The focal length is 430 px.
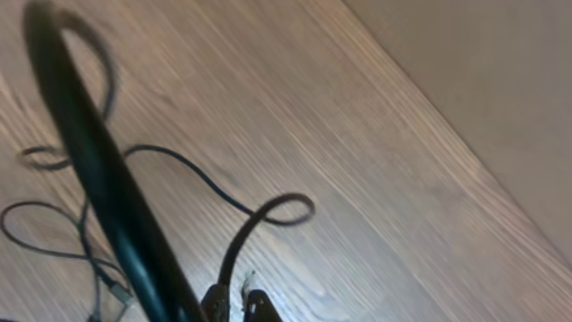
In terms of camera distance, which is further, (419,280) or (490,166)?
(490,166)

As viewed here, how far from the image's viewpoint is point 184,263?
42.2 centimetres

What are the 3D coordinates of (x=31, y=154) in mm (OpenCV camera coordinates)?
(-256, -7, 403)

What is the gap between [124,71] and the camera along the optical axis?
17.67 inches

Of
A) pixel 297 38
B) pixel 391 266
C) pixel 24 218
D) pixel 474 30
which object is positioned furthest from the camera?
pixel 297 38

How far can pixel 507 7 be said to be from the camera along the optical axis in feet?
1.328

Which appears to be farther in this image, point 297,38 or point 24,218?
point 297,38

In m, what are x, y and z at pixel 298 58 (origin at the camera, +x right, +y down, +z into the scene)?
(0.014, -0.124, 0.513)

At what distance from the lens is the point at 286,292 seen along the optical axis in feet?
1.462

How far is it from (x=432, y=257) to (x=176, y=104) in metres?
0.338

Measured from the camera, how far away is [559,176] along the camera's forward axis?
0.480m

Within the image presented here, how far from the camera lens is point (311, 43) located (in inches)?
20.58

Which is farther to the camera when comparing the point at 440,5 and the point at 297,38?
the point at 297,38

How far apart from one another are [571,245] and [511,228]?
64 mm

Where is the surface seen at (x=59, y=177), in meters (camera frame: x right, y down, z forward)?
(-0.228, 0.017, 0.406)

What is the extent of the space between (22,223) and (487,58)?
0.494m

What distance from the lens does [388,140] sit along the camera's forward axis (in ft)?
1.714

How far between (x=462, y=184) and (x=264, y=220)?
0.253 meters

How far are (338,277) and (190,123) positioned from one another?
232 mm

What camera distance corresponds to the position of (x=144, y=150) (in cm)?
43.6

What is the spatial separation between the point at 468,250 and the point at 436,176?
0.093 metres

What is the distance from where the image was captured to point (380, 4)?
1.676 feet

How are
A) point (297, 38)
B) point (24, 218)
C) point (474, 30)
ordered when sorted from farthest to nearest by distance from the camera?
point (297, 38) > point (474, 30) > point (24, 218)
